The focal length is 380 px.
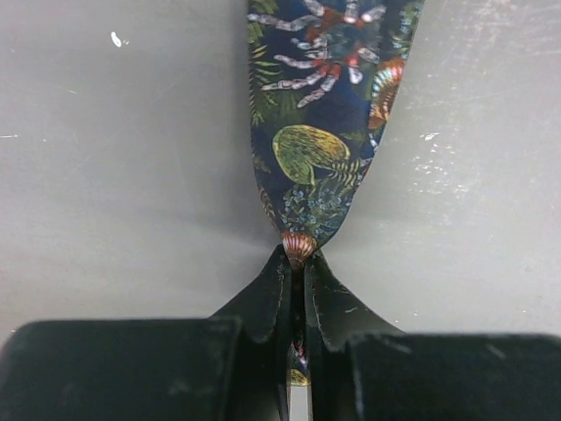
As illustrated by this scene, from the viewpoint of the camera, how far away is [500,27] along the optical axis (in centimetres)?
9.6

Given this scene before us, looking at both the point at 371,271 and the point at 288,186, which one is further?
the point at 371,271

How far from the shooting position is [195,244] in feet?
0.515

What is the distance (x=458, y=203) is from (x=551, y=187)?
2.9cm

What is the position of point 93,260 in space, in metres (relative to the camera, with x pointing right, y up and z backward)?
(-0.082, -0.022, -0.172)

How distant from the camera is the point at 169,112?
0.124m

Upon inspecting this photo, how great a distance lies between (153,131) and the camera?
12.9 centimetres

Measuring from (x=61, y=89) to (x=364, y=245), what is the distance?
0.384 ft

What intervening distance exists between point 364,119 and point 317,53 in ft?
0.071

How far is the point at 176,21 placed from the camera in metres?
0.107

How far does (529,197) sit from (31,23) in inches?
6.46

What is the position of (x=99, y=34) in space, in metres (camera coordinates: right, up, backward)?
(-0.053, 0.051, -0.112)

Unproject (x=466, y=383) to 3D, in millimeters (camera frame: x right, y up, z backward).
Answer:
(15, -14, -30)

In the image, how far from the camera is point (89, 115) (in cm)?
12.9

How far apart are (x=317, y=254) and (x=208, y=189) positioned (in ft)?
0.151

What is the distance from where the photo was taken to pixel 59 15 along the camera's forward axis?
0.111 meters

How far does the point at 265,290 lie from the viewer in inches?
3.87

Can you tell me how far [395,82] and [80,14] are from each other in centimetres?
9.1

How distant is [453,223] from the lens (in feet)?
0.439

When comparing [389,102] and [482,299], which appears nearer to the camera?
[389,102]
